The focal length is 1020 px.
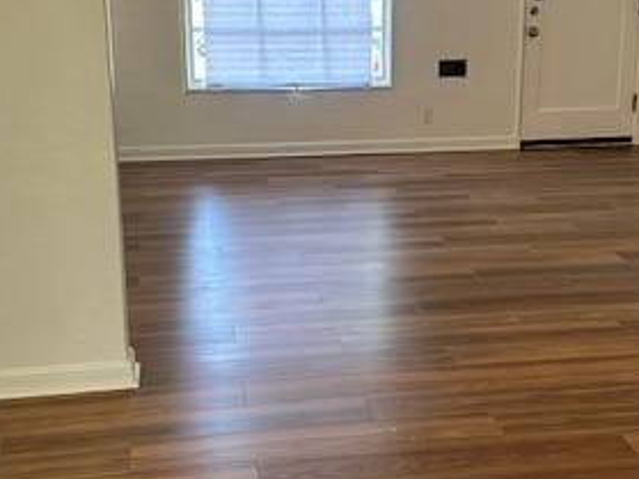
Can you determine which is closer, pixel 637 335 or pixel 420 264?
pixel 637 335

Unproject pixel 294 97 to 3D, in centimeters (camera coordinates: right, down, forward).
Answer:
(-19, -108, 776)

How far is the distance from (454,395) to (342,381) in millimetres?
422

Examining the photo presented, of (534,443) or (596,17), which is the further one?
(596,17)

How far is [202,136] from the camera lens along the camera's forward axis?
7.72 meters

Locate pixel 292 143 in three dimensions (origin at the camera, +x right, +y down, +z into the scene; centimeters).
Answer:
(-20, -74, 783)

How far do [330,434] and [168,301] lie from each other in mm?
1523

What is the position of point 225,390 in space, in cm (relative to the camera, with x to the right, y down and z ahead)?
(-34, 55, 375)

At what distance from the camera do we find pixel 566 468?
3152 millimetres

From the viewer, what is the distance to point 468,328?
4309 mm

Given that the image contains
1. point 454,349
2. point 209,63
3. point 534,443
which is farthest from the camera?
point 209,63

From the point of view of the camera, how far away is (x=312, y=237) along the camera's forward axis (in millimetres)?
5673

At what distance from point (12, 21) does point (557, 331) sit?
244 cm

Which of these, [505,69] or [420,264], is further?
[505,69]

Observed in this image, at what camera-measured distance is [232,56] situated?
766 cm

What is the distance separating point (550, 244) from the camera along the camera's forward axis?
550 centimetres

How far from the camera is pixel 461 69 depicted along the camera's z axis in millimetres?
7862

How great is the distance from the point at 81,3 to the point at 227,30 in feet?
14.0

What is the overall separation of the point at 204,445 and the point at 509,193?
12.4 ft

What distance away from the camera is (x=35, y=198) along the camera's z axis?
3.58 metres

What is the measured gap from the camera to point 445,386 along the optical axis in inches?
148

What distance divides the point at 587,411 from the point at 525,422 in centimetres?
25

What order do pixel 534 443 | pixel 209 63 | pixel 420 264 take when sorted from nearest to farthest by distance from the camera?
pixel 534 443 < pixel 420 264 < pixel 209 63
